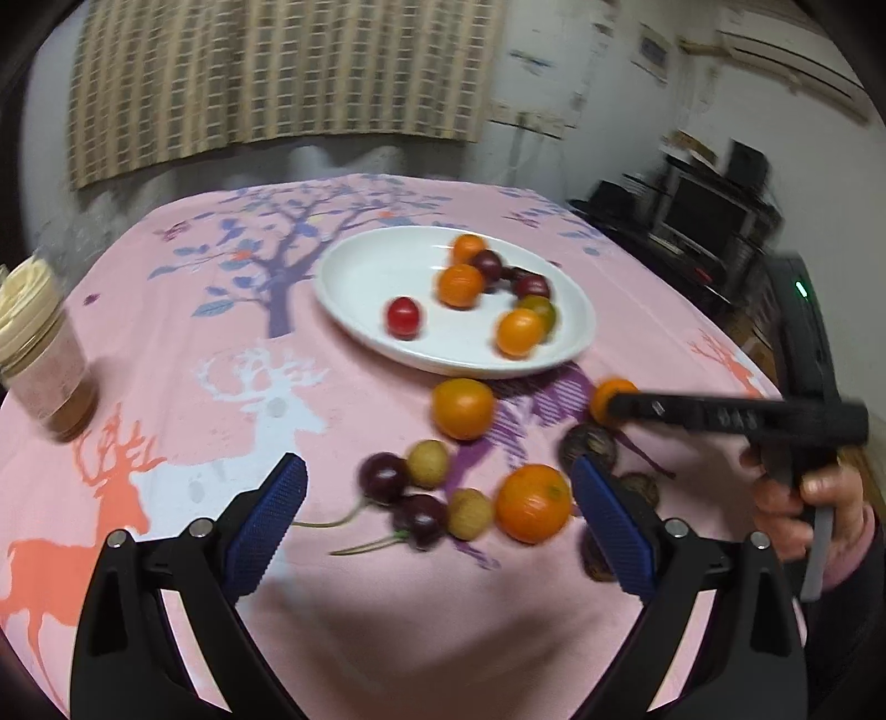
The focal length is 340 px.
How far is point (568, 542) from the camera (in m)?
0.162
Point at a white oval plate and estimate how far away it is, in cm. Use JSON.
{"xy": [370, 268], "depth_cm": 33.6}
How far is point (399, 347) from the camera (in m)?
0.208
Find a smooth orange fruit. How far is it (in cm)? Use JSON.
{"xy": [533, 501], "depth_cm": 15.0}
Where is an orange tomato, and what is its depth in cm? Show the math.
Location: (459, 286)
Endpoints: (437, 286), (484, 286)
Size in the image = 484 - 437 = 47 px
Real size ≈ 4.2 cm
Depth = focal length · real size / size in the image = 340 · 4.2 / 47 = 30.4 cm
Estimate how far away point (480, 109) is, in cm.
85.0
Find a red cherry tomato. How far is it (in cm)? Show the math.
Location: (404, 313)
Endpoints: (386, 318), (421, 318)
Size in the image = 421 - 386 = 35 px
Real size ≈ 2.6 cm
Depth = focal length · real size / size in the image = 340 · 2.6 / 35 = 25.3 cm
